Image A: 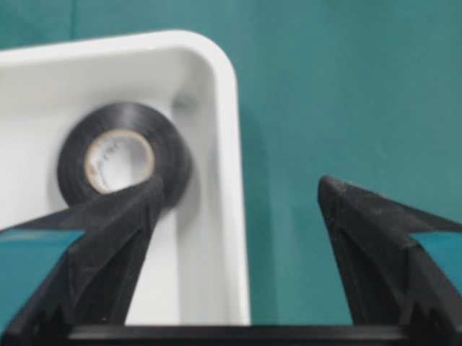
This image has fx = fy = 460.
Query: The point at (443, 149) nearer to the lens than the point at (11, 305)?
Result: no
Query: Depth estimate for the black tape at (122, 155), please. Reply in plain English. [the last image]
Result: Roughly 26.4 centimeters.
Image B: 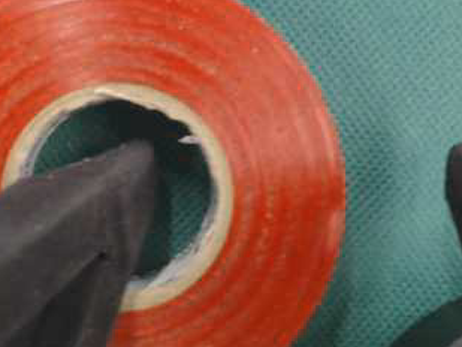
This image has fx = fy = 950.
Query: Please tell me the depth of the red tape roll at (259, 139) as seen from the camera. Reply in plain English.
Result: The camera is 15.0 centimeters from the red tape roll at (259, 139).
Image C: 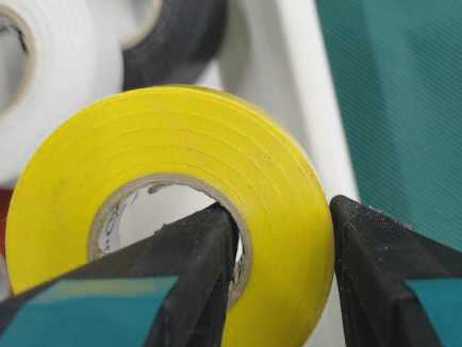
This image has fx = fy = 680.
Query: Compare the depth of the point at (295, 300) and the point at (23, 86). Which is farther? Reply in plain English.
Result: The point at (23, 86).
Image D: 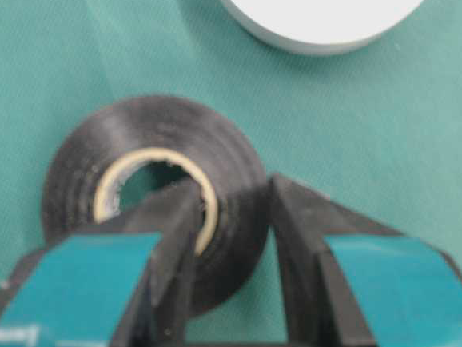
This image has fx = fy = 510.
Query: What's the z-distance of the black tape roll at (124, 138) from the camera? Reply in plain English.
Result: That's 15.7 centimeters.
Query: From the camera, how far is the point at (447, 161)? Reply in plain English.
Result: Maybe 17.2 centimeters.
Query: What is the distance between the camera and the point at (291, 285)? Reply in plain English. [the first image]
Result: Roughly 24.3 centimeters from the viewpoint.
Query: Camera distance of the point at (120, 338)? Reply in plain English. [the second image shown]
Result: Its depth is about 15.1 centimeters.
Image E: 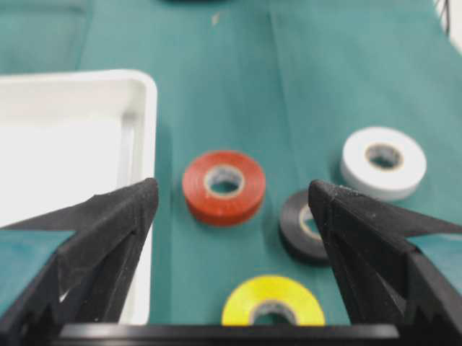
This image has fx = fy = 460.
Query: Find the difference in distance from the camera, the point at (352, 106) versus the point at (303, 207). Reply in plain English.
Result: Something like 11.0 centimeters.
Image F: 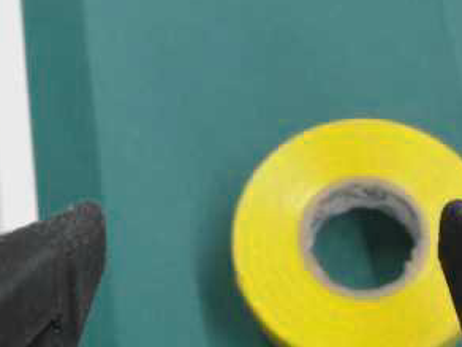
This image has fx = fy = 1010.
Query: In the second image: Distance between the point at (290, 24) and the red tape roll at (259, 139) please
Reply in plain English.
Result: Straight line: 2.9 centimeters.
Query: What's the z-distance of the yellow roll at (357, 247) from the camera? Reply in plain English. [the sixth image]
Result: Roughly 30.1 centimeters from the viewpoint.
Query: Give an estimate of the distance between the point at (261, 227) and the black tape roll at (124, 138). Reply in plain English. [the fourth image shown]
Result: That's roughly 5.1 centimeters.
